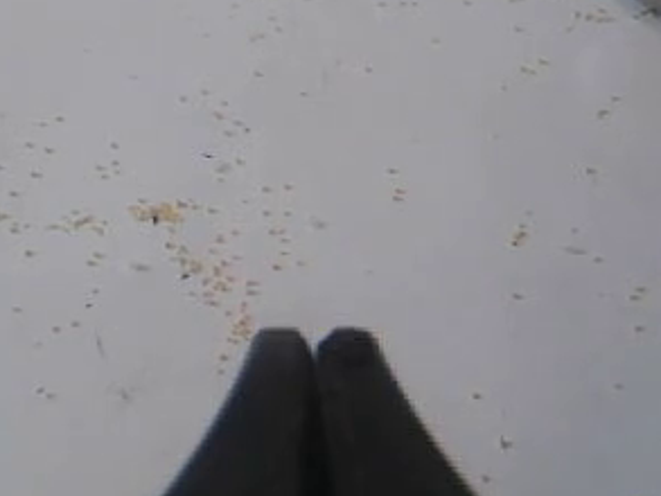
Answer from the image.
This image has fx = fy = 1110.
Is the spot at pixel [472, 12] more than 800 millimetres from where the picture was taken?
no
Depth reading at the spot at pixel [247, 23]? [mm] Reply in plain English.
About 361 millimetres.
So is the spot at pixel [607, 377] further from the camera than 430 millimetres, would you say?
no
Tell me whether the spot at pixel [328, 366] is closer to the camera than the spot at pixel [411, 131].
yes
How far from the spot at pixel [607, 377] is the spot at pixel [472, 12]? [mm] Reply in plain English.
About 148 millimetres, straight-line.
Could you check which is nearer to the camera, the spot at pixel [57, 100] or the spot at pixel [1, 278]? Reply in plain English.
It's the spot at pixel [1, 278].
